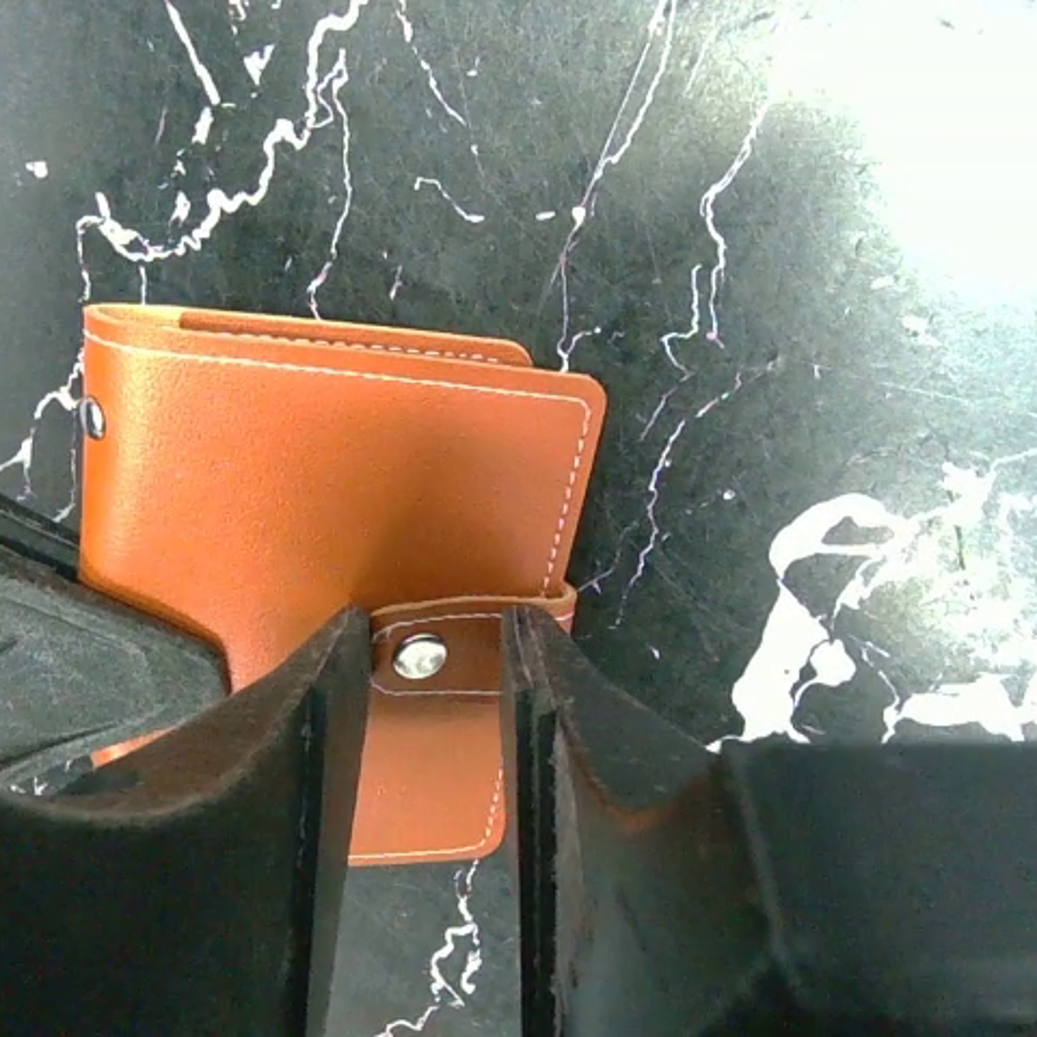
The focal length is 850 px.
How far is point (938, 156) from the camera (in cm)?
11.9
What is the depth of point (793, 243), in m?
0.13
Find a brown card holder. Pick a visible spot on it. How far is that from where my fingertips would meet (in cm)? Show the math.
Where the fingertips would meet: pixel (436, 622), depth ≈ 14.9 cm
Brown card holder: pixel (288, 469), depth ≈ 13.3 cm
Ahead = object depth − fingertip depth = 13.3 − 14.9 = -1.6 cm
Right of the fingertips ≈ -2.2 cm
Down from the fingertips ≈ -2.6 cm
Total distance = √(ahead² + right² + down²) = √((-1.6)² + (-2.2)² + (-2.6)²) = 3.8 cm
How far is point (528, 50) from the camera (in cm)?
13.0
